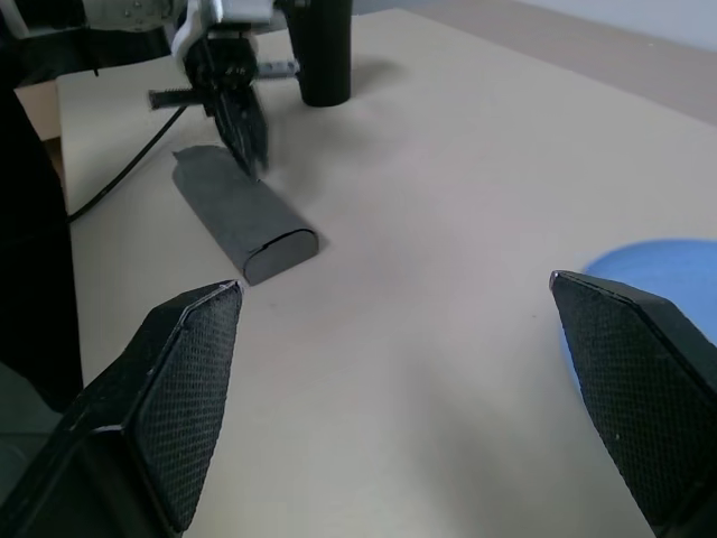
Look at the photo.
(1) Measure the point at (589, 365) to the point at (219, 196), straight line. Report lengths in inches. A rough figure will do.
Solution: 12 in
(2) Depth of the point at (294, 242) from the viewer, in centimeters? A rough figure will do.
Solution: 31 cm
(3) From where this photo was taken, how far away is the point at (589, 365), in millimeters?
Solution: 86 mm
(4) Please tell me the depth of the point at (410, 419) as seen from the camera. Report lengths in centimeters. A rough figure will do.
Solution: 23 cm
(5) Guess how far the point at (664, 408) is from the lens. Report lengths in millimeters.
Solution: 65 mm
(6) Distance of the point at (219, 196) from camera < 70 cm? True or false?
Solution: True
